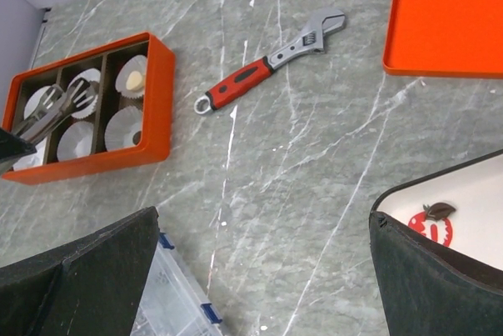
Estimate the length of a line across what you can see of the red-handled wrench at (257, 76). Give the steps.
Actual size ≈ 23.5 cm
Edges: (211, 111), (343, 13)
Size in the image = sqrt((343 - 211)^2 + (111 - 13)^2) = 164 px
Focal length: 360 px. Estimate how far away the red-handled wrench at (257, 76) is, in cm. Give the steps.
Distance from the camera = focal length * actual size / size in the image = 360 * 23.5 / 164 = 51.6 cm
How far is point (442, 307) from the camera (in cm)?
8.3
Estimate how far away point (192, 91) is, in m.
0.577
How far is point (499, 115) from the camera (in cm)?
40.6
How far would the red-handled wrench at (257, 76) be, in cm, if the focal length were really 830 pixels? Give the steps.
Distance from the camera = focal length * actual size / size in the image = 830 * 23.5 / 164 = 118.9 cm
